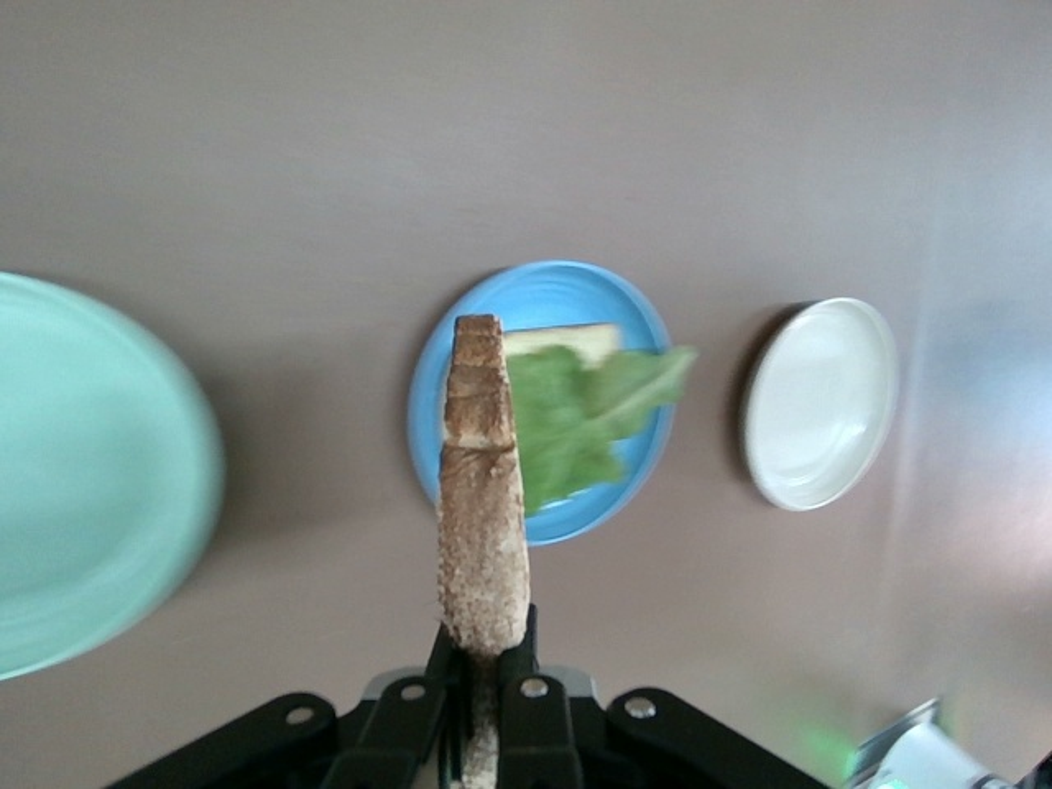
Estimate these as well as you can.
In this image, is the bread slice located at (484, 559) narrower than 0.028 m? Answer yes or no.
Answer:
yes
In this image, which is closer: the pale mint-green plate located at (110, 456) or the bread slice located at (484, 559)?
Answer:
the bread slice
